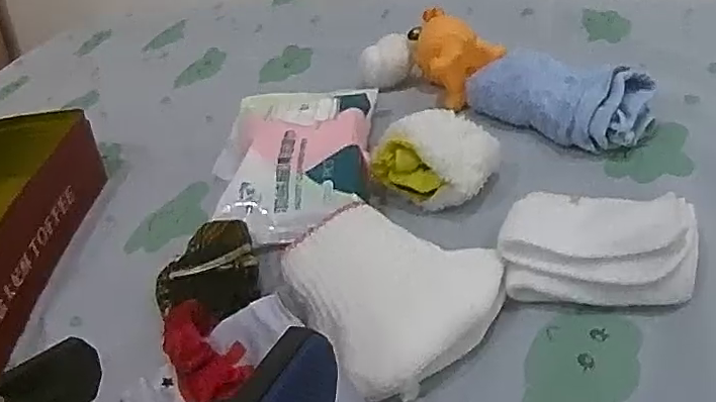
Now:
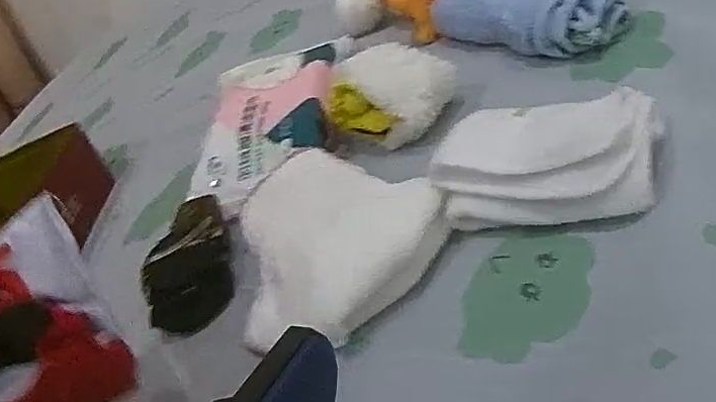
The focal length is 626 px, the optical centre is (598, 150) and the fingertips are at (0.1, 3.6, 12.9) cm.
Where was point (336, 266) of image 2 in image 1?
[405, 319]
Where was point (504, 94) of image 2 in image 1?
[543, 178]
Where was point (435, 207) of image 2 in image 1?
[499, 277]
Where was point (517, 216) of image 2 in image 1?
[574, 294]
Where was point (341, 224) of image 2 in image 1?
[410, 280]
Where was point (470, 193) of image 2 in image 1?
[532, 268]
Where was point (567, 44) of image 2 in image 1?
[603, 142]
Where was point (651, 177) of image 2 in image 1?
[695, 275]
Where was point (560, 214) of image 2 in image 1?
[613, 297]
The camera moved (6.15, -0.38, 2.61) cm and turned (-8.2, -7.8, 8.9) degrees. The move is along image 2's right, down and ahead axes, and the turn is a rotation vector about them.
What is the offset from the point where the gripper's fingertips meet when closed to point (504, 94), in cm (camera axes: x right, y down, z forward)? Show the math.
Same point in image 1: (543, 178)
Lens distortion: small
Corrected for the turn = (543, 178) rotated by (8.2, 7.8, -8.9) degrees = (626, 90)
Shift in x = 626 − 504 = 122 px
Pixels from centre = 626 − 598 = 28 px
Depth = (focal length × move right − pixels from centre × move ahead) / shift = (626 × 6.15 − 28 × 2.61) / 122 = (3849.9 − 73.08) / 122 = 3776.82 / 122 = 31.0 cm
Right of the camera = (x − centre x) × depth / focal length = (504 − 598) × 31.0 / 626 = -4.7 cm
Down from the camera = (y − centre y) × depth / focal length = (94 − 150) × 31.0 / 626 = -2.8 cm
Offset = (right, down, depth) − fingertips = (-4.7, -2.8, 31.0) − (0.1, 3.6, 12.9) = (-4.8, -6.4, 18.1) cm
Would the fingertips close on that exact spot? no
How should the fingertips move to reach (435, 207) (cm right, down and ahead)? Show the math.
Same point in image 1: (499, 277)
Lens distortion: small
Corrected for the turn = (499, 277) rotated by (8.2, 7.8, -8.9) degrees = (599, 192)
Shift in x = 599 − 435 = 164 px
Pixels from centre = 599 − 598 = 1 px
Depth = (focal length × move right − pixels from centre × move ahead) / shift = (626 × 6.15 − 1 × 2.61) / 164 = (3849.9 − 2.61) / 164 = 3847.29 / 164 = 23.5 cm
Right of the camera ≈ -6.3 cm
Down from the camera ≈ 2.2 cm
Offset = (right, down, depth) − fingertips = (-6.3, 2.2, 23.5) − (0.1, 3.6, 12.9) = (-6.4, -1.4, 10.6) cm
Would the fingertips close on that exact spot? no
